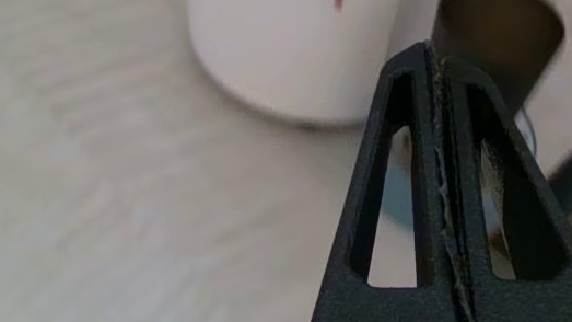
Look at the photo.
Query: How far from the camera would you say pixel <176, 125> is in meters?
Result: 0.542
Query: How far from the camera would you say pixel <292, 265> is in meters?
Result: 0.480
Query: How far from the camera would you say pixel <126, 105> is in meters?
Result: 0.551
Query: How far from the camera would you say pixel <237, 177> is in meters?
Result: 0.518
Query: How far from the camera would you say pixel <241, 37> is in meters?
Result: 0.489
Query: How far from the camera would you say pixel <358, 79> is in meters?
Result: 0.489
